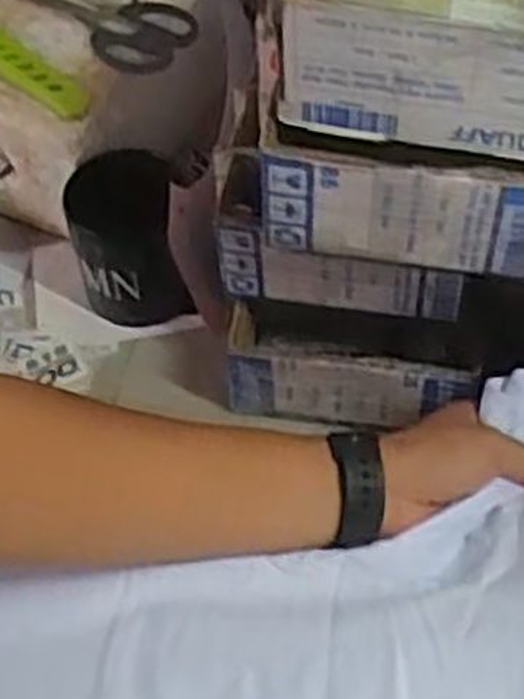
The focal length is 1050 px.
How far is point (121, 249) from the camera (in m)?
0.687
